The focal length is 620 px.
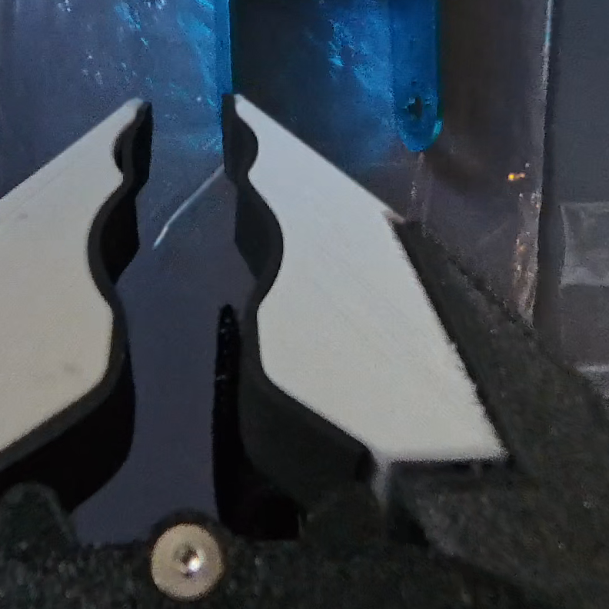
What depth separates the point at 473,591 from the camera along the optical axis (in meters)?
0.059

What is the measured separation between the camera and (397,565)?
0.196 ft

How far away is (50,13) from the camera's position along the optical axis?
0.150 meters

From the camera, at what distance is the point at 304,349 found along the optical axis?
79 millimetres

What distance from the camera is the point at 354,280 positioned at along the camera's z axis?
8.8cm

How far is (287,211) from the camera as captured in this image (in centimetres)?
9.7

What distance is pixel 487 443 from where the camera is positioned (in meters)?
0.074

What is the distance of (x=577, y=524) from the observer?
6.9 cm

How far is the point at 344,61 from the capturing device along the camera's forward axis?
0.581 feet
